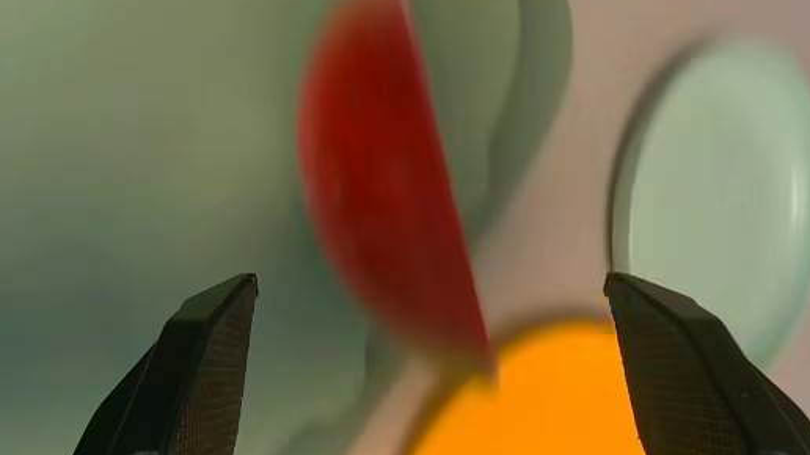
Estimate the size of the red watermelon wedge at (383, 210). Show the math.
Actual size ~ 13.1 cm
Opposite edges: (335, 14), (416, 346)
Size in pixels = sqrt((416 - 335)**2 + (346 - 14)**2) = 342 px
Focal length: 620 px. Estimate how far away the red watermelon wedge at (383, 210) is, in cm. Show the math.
Depth = focal length * actual size / size in pixels = 620 * 13.1 / 342 = 23.7 cm
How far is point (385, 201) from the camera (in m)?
0.239
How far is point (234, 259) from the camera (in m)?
0.211
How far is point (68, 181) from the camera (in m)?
0.184
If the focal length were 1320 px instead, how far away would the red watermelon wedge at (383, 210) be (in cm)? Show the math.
Depth = focal length * actual size / size in pixels = 1320 * 13.1 / 342 = 50.6 cm
